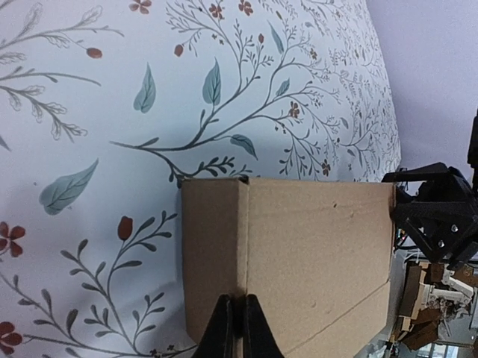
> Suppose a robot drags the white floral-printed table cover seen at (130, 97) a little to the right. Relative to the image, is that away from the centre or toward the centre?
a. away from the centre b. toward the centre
b
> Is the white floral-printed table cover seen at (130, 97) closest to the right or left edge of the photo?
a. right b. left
b
